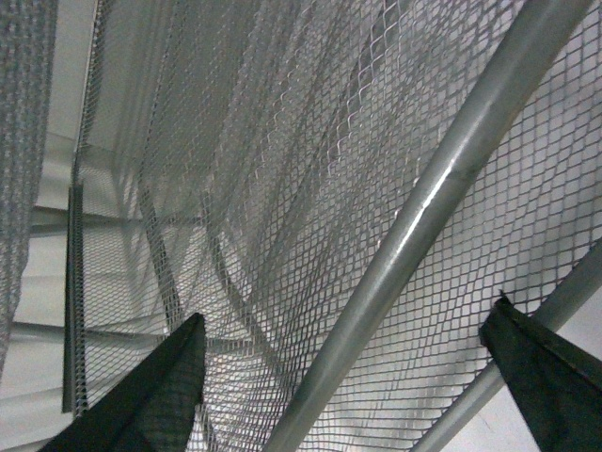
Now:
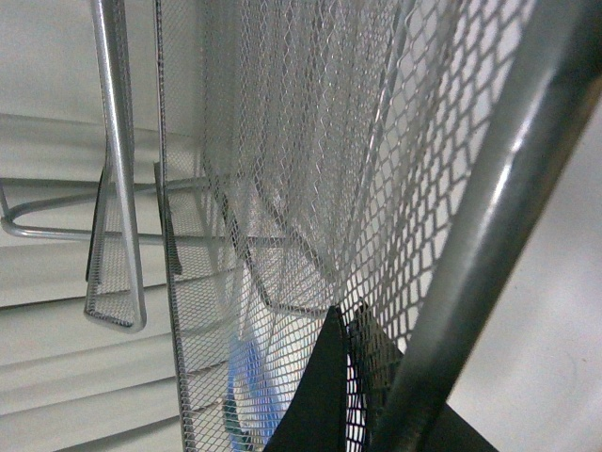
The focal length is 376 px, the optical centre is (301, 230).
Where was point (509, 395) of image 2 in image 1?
out of view
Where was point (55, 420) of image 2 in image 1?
out of view
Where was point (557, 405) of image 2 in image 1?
out of view
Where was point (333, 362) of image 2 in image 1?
on the gripper
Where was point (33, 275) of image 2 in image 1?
out of view
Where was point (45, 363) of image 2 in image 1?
out of view
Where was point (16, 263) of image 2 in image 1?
out of view
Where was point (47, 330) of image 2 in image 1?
out of view
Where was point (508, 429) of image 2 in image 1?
out of view
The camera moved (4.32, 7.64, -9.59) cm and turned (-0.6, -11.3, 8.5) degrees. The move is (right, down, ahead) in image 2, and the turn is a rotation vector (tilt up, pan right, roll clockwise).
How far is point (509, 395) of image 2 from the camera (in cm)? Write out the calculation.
In image 1: out of view, so can't triangulate
Depth by eye ≈ 17.4 cm
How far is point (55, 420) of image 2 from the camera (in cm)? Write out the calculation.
In image 1: out of view, so can't triangulate
Depth by eye ≈ 61.0 cm
